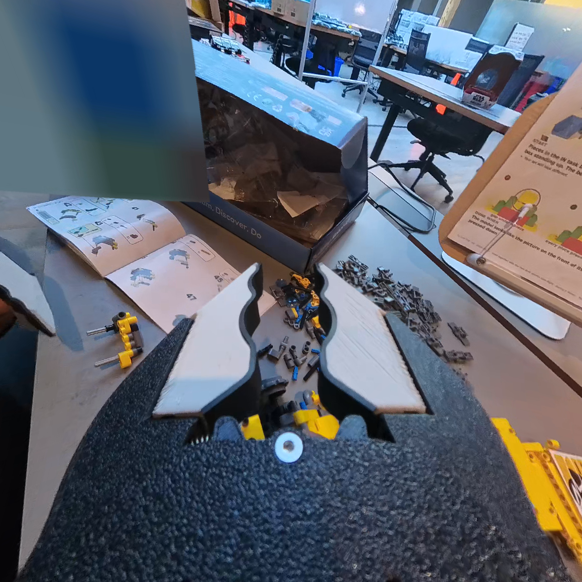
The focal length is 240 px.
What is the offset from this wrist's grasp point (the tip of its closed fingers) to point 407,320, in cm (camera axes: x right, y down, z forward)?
(16.5, 5.6, 19.1)

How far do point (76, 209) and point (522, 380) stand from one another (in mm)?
674

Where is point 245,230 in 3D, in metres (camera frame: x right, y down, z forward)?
(-0.072, -0.095, 0.383)

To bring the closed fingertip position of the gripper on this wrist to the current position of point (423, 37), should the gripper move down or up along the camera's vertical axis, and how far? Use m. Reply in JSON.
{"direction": "up", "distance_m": 3.415}

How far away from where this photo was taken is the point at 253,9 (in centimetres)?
297.0

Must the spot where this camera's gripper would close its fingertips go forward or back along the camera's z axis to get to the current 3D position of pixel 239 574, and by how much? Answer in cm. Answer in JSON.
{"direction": "back", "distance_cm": 11.6}

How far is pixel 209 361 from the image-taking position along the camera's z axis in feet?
0.25

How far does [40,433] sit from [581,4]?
707.1 cm

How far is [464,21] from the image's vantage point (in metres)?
4.67

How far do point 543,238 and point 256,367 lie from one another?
45.4cm

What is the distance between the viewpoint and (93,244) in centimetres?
30.2

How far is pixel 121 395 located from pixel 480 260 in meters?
0.44

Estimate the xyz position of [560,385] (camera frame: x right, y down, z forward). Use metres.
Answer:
(0.372, 0.130, 0.337)

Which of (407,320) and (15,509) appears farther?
(407,320)

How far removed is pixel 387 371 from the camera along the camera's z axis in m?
0.07

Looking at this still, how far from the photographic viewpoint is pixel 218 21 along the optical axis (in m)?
1.14

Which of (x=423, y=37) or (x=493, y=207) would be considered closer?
(x=493, y=207)

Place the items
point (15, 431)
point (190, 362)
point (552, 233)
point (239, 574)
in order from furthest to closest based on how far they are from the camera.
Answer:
point (552, 233) → point (15, 431) → point (190, 362) → point (239, 574)

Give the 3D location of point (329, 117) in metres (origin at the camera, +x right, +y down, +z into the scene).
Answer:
(0.041, -0.183, 0.257)

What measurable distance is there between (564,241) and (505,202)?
88mm

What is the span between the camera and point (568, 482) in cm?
24.1

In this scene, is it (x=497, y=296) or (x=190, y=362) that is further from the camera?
(x=497, y=296)

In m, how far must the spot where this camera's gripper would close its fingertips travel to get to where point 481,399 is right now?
0.31

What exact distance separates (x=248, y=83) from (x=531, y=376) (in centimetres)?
52.3

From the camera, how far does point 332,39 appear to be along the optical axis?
2.66 meters

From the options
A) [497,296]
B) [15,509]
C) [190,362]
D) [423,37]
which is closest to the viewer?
[190,362]

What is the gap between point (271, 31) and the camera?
296.4 centimetres
